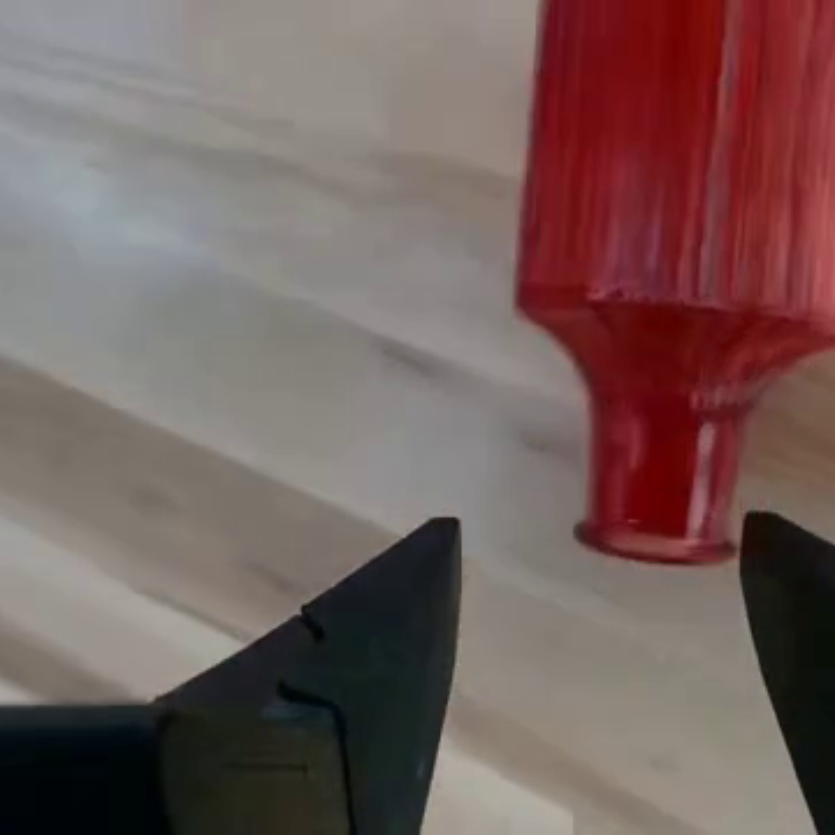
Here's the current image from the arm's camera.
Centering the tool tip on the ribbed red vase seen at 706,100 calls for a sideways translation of 0.013 m to the right.
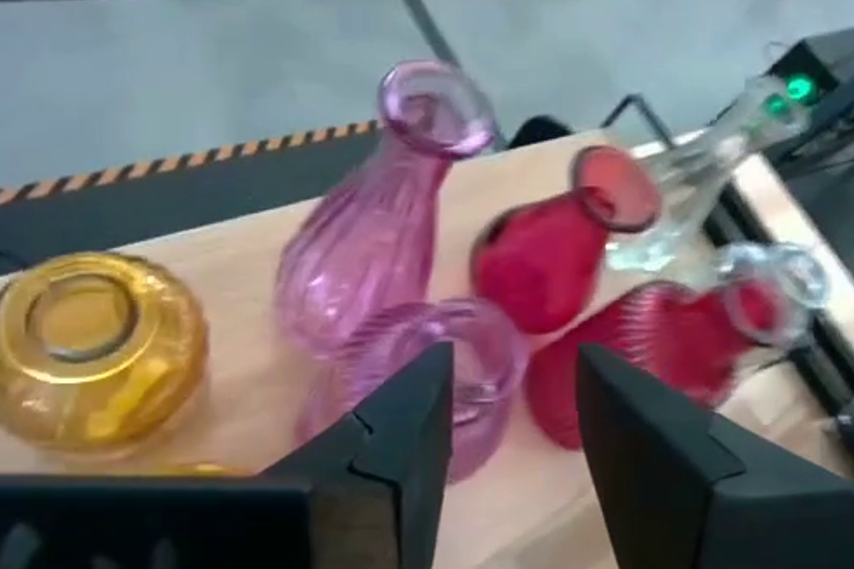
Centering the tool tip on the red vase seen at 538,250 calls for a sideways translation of 0.022 m to the right.
